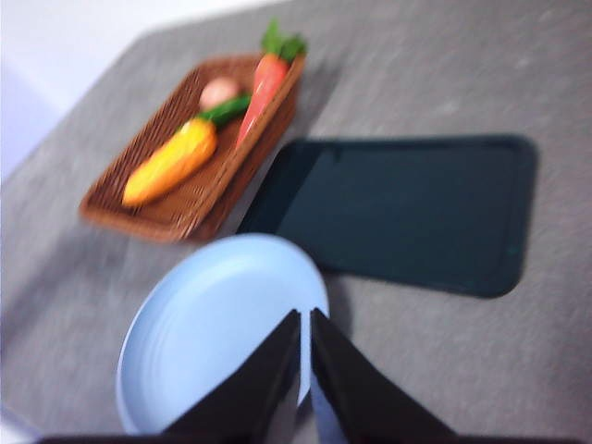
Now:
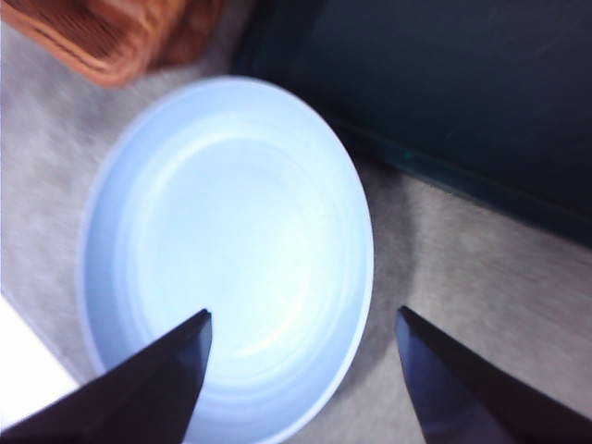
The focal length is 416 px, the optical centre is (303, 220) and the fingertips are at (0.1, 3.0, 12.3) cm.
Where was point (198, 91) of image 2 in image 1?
[219, 242]
